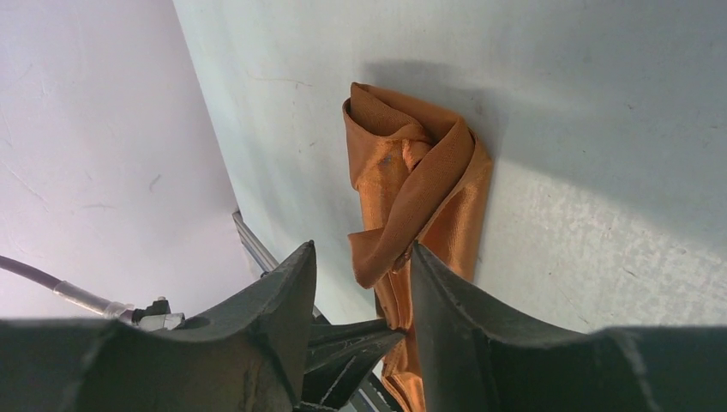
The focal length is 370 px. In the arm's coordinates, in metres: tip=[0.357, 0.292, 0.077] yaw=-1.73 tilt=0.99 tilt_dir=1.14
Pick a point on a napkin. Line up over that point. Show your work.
Napkin: pixel (411, 184)
Where the gripper would land: (410, 225)
Gap right in the image ≈ -0.007 m
Gap up in the image ≈ 0.015 m
Image right, in the arm's axes = (cos(yaw), sin(yaw)) = (cos(-1.73), sin(-1.73)) = (-0.159, -0.987)
Image up, in the arm's axes = (-sin(yaw), cos(yaw)) = (0.987, -0.159)
Move = gap right · image right + gap up · image up = -0.007 · (-0.159, -0.987) + 0.015 · (0.987, -0.159) = (0.016, 0.005) m
New position = tip + move = (0.357, 0.292) + (0.016, 0.005) = (0.373, 0.297) m
Length of the move = √(0.016² + 0.005²) = 0.017 m
Already lined up (within 0.02 m)? 0.017 < 0.02, so yes
